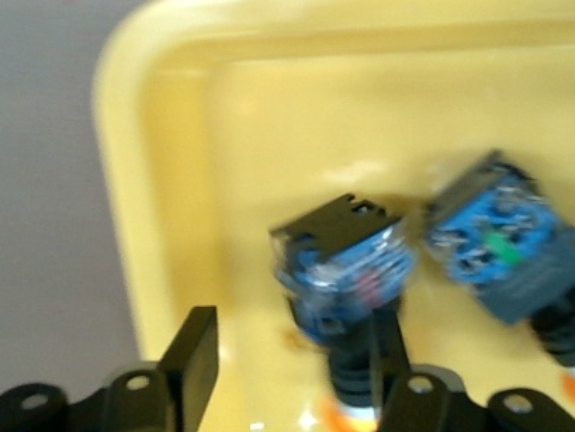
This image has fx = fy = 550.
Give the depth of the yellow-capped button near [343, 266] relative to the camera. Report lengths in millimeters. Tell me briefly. Close to 159 mm.
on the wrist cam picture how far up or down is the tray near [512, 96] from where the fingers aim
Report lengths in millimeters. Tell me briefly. Roughly 72 mm up.
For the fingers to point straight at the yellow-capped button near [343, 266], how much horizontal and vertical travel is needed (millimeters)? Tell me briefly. Adjust 14 mm to the right and 23 mm up.
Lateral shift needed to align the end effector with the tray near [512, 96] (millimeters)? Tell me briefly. Just about 68 mm to the right.
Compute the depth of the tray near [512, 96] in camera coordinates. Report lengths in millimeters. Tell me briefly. Depth: 173 mm.
